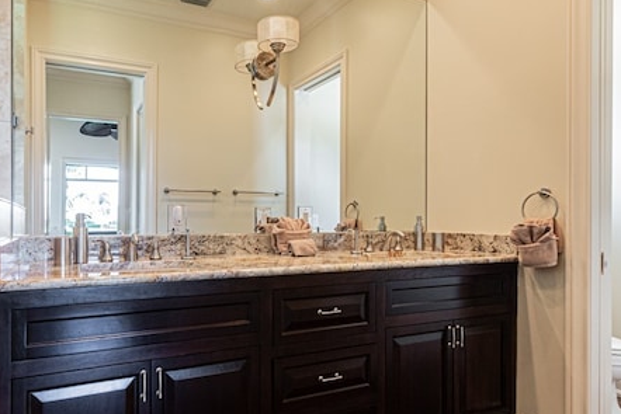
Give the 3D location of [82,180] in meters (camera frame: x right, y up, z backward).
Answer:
(-0.98, 0.11, -1.76)

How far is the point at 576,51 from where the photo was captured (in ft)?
6.72

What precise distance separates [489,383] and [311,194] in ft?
4.20

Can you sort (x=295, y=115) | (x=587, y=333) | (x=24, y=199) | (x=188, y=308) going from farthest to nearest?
(x=295, y=115) > (x=587, y=333) > (x=24, y=199) > (x=188, y=308)

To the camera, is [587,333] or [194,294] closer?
[194,294]

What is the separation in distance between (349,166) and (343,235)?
41 centimetres

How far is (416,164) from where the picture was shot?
2.76m

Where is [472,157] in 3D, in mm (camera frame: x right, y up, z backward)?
(863, 261, -2497)

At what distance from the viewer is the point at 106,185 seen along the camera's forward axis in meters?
1.81

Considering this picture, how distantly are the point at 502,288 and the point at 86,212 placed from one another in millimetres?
1980

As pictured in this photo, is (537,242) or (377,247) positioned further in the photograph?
(377,247)

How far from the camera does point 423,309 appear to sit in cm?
195

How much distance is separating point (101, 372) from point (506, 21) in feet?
7.91

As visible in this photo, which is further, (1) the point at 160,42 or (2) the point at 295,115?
(2) the point at 295,115

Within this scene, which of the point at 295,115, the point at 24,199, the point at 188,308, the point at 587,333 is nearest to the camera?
the point at 188,308

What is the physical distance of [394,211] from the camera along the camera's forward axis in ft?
8.88

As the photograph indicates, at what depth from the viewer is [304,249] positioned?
216 centimetres

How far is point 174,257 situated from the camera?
1.93 metres

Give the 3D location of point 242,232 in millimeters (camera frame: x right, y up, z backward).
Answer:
(-350, -129, -2159)

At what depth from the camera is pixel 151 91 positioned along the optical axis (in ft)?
6.48

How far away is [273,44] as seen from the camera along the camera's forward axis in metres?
2.31

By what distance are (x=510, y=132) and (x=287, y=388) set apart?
1.66 m

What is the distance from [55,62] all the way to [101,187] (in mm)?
553
